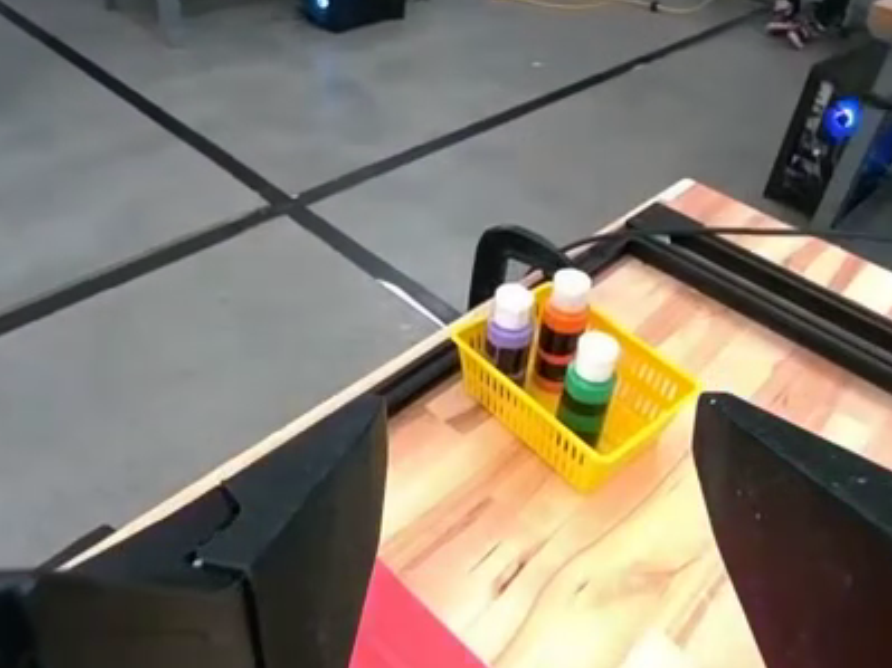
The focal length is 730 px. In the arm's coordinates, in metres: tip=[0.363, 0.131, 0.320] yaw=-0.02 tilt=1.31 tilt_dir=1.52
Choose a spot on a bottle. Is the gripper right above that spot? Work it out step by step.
Bottle: pixel (589, 387)
Spot straight below the gripper: below the picture
Offset right in the picture ≈ 0.078 m
Offset up in the picture ≈ 0.280 m
Picture right, in the arm's axes = (cos(yaw), sin(yaw)) = (cos(-0.02), sin(-0.02)) = (1.000, -0.020)
Picture up, in the arm's axes = (-sin(yaw), cos(yaw)) = (0.020, 1.000)
Move = offset right · picture right + offset up · picture up = 0.078 · (1.000, -0.020) + 0.280 · (0.020, 1.000) = (0.084, 0.278) m
Goal = tip + move = (0.363, 0.131) + (0.084, 0.278) = (0.447, 0.409) m
Length of the move = √(0.084² + 0.278²) = 0.290 m
Lined up (within 0.02 m)? 0.290 ≥ 0.02, so no
